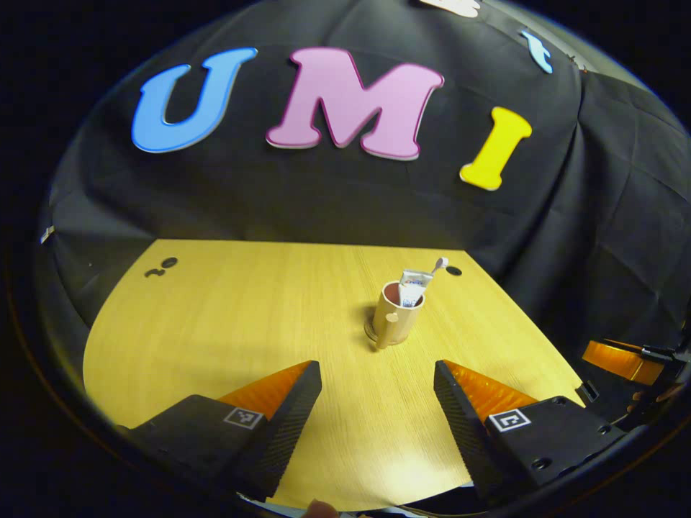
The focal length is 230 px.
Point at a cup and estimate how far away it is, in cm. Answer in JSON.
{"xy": [386, 328], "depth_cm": 37.0}
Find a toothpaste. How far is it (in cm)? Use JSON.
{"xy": [414, 279], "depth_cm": 37.1}
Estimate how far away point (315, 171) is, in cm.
48.7
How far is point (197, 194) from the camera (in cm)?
42.4
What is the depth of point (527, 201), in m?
0.70
